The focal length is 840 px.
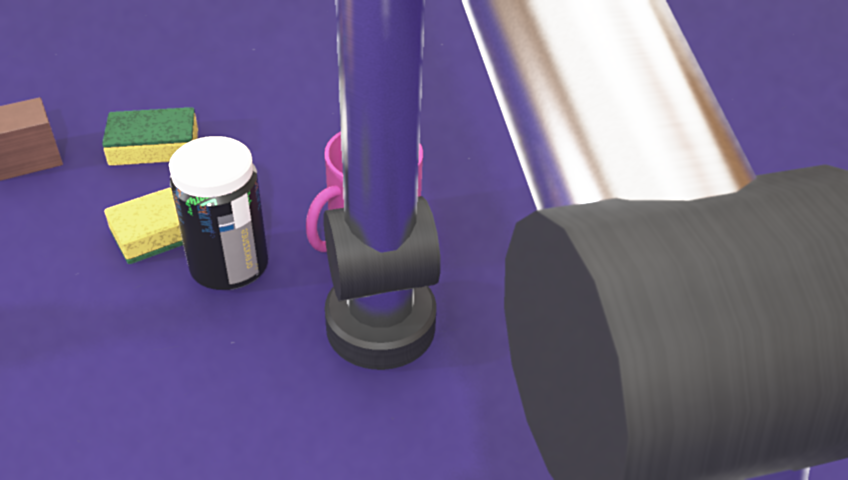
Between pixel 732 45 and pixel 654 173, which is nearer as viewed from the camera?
pixel 654 173

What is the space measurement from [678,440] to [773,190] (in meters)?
0.07

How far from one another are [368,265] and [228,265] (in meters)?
0.17

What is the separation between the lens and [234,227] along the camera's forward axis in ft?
2.39

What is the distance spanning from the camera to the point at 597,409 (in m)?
0.18

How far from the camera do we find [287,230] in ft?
2.77

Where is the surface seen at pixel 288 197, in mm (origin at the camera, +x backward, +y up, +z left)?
(-882, 45, 142)

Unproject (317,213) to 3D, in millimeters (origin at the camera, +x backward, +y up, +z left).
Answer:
(-747, 24, 95)

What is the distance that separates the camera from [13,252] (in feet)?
2.65

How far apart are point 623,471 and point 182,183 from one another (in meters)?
0.58

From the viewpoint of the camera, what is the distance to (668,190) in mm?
201

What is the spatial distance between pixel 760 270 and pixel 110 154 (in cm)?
83.1

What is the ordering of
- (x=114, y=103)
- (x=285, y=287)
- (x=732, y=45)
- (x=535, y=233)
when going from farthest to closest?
(x=732, y=45) > (x=114, y=103) > (x=285, y=287) > (x=535, y=233)

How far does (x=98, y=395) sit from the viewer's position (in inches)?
27.24

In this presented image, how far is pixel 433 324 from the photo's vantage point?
0.73m

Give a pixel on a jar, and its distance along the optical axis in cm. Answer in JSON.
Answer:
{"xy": [219, 212], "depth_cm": 71.0}

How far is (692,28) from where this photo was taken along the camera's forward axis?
117.3cm

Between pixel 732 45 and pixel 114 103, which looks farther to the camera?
pixel 732 45
